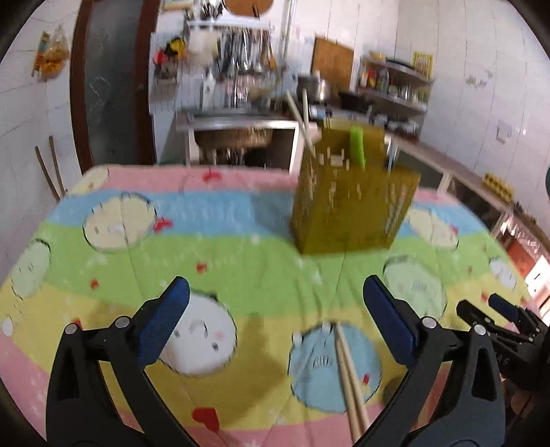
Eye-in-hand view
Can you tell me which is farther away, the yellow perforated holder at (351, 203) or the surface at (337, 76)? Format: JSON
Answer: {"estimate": "surface at (337, 76)"}
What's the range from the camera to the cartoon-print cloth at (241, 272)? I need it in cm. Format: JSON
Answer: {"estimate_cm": 24.0}
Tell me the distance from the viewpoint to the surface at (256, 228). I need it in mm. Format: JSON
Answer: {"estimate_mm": 301}
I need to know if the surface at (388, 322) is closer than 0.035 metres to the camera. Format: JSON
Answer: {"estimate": false}
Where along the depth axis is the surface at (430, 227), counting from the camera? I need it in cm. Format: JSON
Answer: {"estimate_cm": 35.4}
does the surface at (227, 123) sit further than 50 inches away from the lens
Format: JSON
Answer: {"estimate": false}
